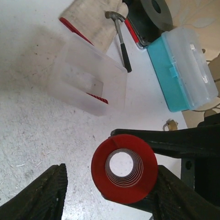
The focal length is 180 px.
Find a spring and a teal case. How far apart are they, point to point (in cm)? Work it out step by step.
Spring: at (124, 168), depth ≈ 41.2 cm
Teal case: at (184, 69), depth ≈ 55.0 cm
Gap in the image plane ≈ 32.9 cm
Depth gap = 55.0 - 41.2 = 13.8 cm
Straight-line distance = √(gap in the image plane² + depth gap²) = √(32.9² + 13.8²) = 35.7 cm
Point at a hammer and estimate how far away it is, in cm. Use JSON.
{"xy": [119, 36], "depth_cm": 49.7}
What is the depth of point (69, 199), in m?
0.31
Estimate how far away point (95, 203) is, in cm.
34.0
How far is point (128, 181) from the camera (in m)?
0.09
